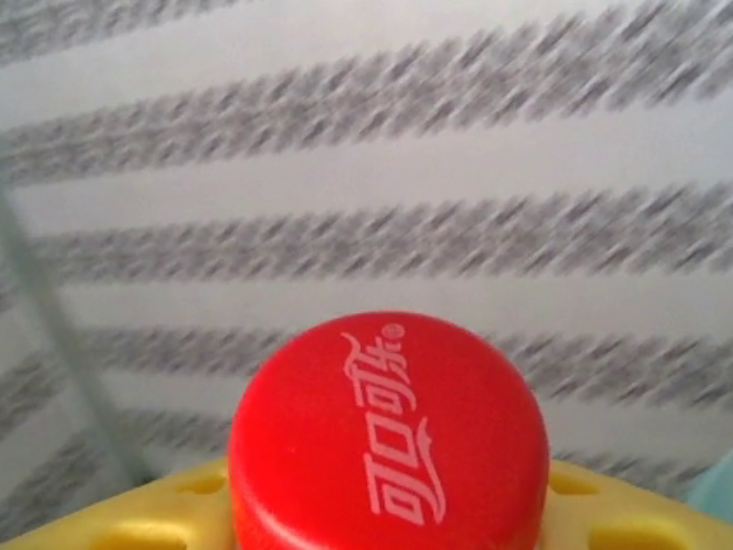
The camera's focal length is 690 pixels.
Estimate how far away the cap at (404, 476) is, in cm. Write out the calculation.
Actual span ≈ 3.2 cm
Edges: (230, 476), (545, 476)
Span in the image = 545 - 230 = 315 px
Distance = focal length * actual span / span in the image = 690 * 3.2 / 315 = 7.0 cm
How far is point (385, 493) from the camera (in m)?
0.065
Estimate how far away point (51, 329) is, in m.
0.881
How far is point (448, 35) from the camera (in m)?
0.517
